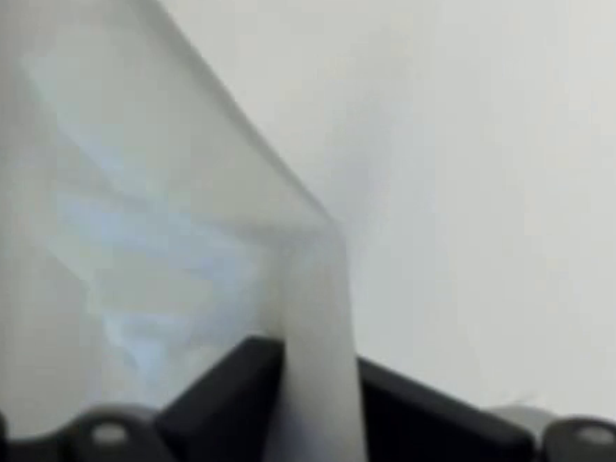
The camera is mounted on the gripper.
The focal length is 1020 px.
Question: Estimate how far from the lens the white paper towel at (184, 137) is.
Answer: 166mm

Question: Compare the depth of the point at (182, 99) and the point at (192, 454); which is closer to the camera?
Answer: the point at (192, 454)

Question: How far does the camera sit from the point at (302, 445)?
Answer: 148mm

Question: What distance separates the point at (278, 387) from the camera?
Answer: 152mm

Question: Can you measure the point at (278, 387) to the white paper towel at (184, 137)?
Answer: 44mm

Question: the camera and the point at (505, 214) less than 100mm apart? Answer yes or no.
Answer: no

